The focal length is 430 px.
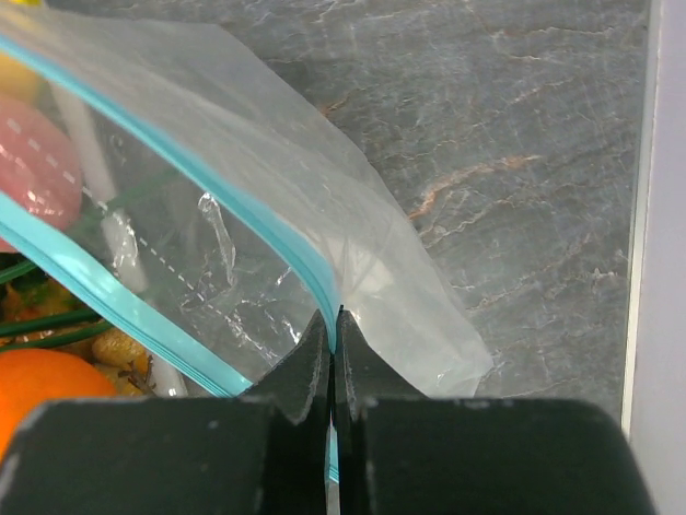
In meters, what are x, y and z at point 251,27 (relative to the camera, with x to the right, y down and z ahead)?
(-0.072, -0.179, 0.331)

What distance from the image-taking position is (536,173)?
0.36 metres

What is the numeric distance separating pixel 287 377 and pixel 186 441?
56mm

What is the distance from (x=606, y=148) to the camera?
360 mm

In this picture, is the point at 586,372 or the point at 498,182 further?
the point at 586,372

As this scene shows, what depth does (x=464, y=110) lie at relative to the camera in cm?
34.9

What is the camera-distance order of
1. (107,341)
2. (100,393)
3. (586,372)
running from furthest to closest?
(586,372), (107,341), (100,393)

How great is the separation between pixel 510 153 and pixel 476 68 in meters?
0.07

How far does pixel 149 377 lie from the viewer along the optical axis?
239mm

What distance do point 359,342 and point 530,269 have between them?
30.2 centimetres

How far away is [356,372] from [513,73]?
34.0 cm

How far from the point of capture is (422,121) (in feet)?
1.14

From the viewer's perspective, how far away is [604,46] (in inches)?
13.77

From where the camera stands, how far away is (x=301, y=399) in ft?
0.24

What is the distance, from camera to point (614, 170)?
14.26 inches

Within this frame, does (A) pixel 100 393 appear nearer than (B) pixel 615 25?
Yes

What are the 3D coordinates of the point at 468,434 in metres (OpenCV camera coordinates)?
(0.009, 0.013, 0.032)

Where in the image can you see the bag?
(352,214)
